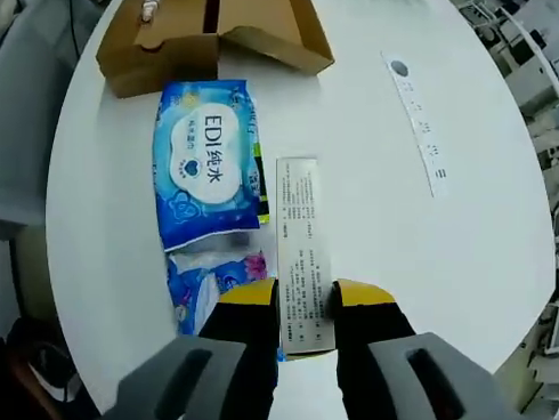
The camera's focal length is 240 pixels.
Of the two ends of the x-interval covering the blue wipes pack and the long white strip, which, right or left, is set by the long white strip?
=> right
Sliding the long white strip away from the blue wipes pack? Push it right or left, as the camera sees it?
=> right
